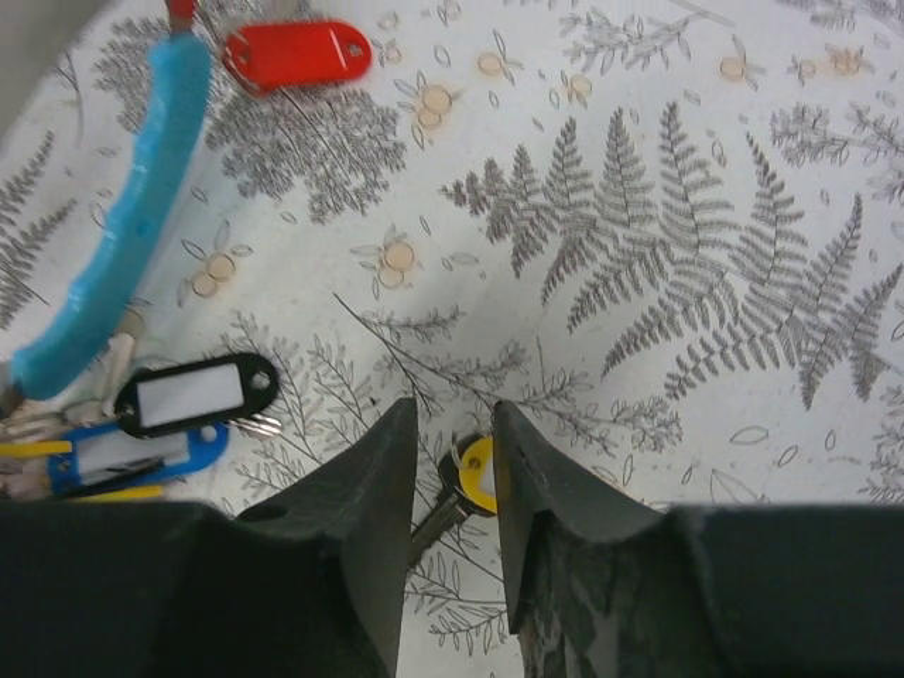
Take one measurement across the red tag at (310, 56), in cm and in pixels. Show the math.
Actual span ≈ 5.0 cm
Edge pixels: (223, 61), (370, 53)
Span in pixels = √((370 − 223)² + (61 − 53)²) = 147 px
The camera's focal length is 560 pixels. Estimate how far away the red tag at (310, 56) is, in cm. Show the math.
Depth = focal length × actual span ÷ span in pixels = 560 × 5.0 ÷ 147 = 19.0 cm
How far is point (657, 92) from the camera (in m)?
0.197
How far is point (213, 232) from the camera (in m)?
0.188
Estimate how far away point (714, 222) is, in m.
0.188
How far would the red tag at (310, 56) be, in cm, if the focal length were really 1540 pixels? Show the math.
Depth = focal length × actual span ÷ span in pixels = 1540 × 5.0 ÷ 147 = 52.4 cm
